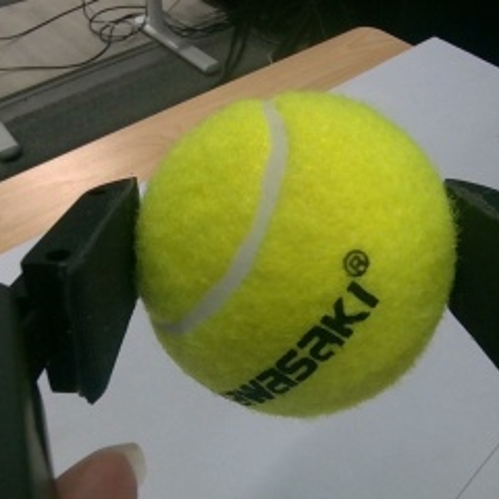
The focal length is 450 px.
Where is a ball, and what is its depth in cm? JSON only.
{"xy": [298, 231], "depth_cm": 7.9}
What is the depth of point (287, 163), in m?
0.081
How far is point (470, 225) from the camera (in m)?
0.095
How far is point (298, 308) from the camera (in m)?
0.081
